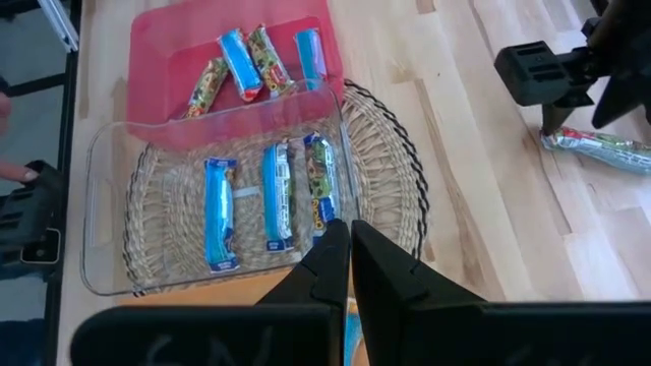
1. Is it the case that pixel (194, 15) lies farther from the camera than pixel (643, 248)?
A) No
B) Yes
B) Yes
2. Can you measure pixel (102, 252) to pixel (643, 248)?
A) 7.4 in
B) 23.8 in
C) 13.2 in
B) 23.8 in
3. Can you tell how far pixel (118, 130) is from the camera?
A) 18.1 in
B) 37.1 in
A) 18.1 in
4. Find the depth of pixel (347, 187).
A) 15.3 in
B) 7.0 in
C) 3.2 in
A) 15.3 in
